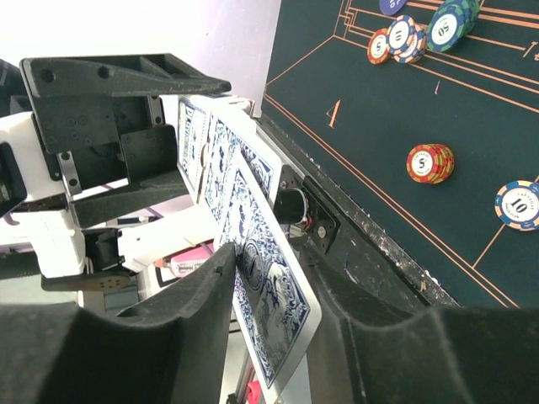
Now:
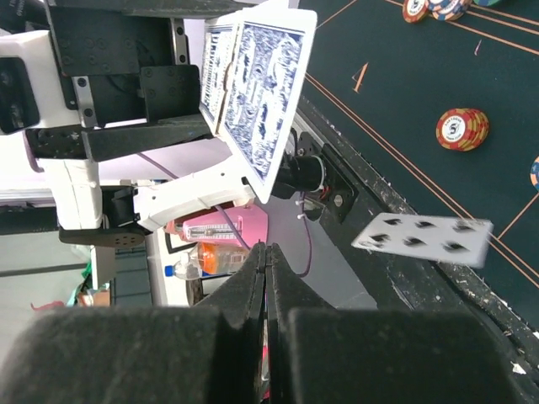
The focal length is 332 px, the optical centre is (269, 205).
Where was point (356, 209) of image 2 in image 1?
[339, 239]
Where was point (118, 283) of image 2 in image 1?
hidden
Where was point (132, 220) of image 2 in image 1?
[117, 263]
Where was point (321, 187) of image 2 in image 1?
[304, 219]
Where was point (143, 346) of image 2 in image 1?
on the gripper
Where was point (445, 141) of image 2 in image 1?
[416, 175]
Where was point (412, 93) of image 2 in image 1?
[382, 128]
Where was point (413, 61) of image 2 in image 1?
[381, 98]
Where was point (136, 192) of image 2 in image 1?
[120, 234]
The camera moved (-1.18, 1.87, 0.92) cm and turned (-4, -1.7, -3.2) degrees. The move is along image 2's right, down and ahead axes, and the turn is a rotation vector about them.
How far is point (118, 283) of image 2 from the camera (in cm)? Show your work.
In image 1: hidden, so can't triangulate
Depth ≈ 246.2 cm
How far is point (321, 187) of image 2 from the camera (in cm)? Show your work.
In image 1: (304, 219)
Lens distortion: small
With the camera's turn undone = (304, 219) rotated by (4, 1.7, 3.2) degrees = (314, 198)
Parallax in y = 198 - 187 = 11 px
Pixels from centre = 198 - 205 = -7 px
Depth = (focal length · move down - pixels from centre · move ahead) / parallax = (332 · 1.87 - (-7) · 0.92) / 11 = (620.84 - (-6.44)) / 11 = 627.28 / 11 = 57.0 cm
